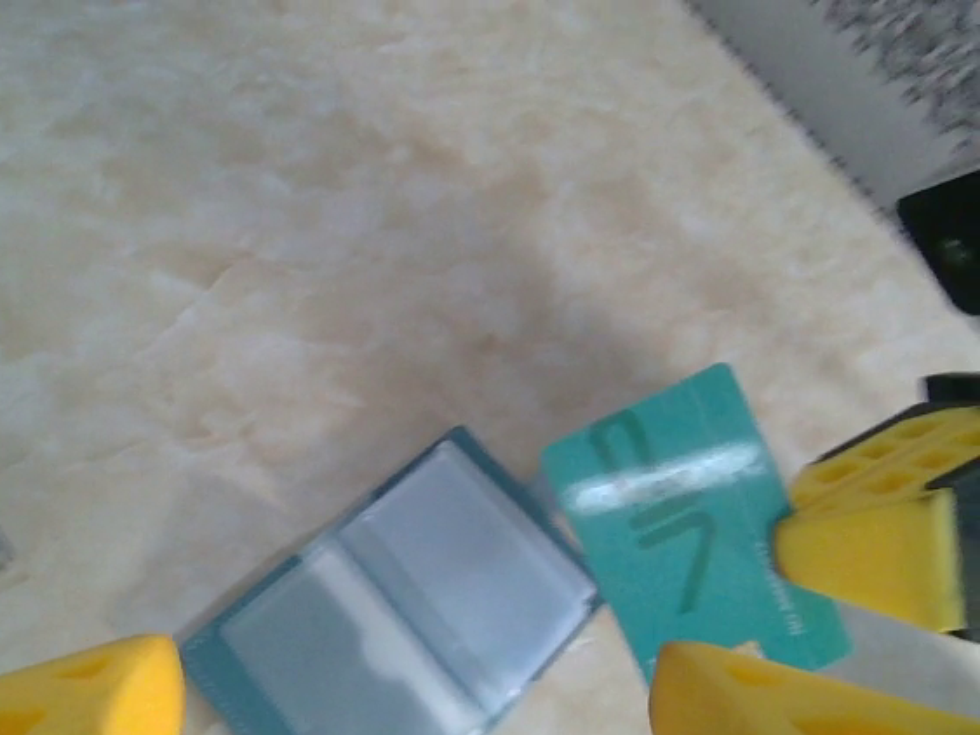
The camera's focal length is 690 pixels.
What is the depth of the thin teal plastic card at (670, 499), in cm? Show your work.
True size ≈ 6.9 cm
Endpoints: (627, 408), (740, 644)
Apparent size = sqrt((740 - 627)^2 + (644 - 408)^2) = 262 px
Distance from the camera = focal length * true size / apparent size = 690 * 6.9 / 262 = 18.2 cm
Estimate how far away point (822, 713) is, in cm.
7.0
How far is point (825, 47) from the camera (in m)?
0.579
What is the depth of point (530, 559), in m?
0.299
